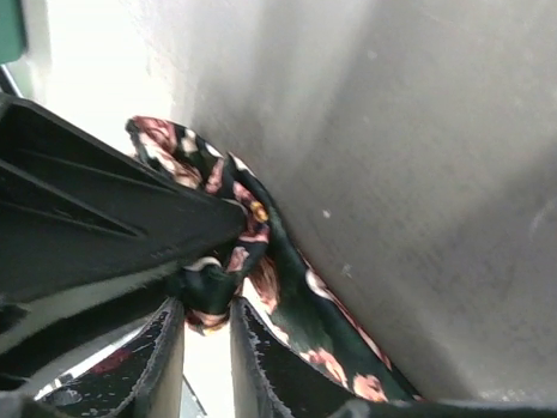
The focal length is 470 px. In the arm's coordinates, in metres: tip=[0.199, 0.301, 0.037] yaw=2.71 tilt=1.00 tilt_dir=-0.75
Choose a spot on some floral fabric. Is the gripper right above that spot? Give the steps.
Floral fabric: pixel (308, 319)
Going straight down, the gripper lands at: (261, 281)
Offset right in the image ≈ 0.023 m
Offset up in the image ≈ 0.002 m
Image right, in the arm's axes = (cos(yaw), sin(yaw)) = (cos(2.71), sin(2.71)) = (-0.908, 0.418)
Image up, in the arm's axes = (-sin(yaw), cos(yaw)) = (-0.418, -0.908)
Move = offset right * image right + offset up * image up = 0.023 * (-0.908, 0.418) + 0.002 * (-0.418, -0.908) = (-0.022, 0.008) m
Target = tip + move = (0.199, 0.301) + (-0.022, 0.008) = (0.177, 0.309) m
Length of the move = sqrt((-0.022)^2 + 0.008^2) = 0.023 m
Lined up (within 0.02 m)? 0.023 >= 0.02, so no
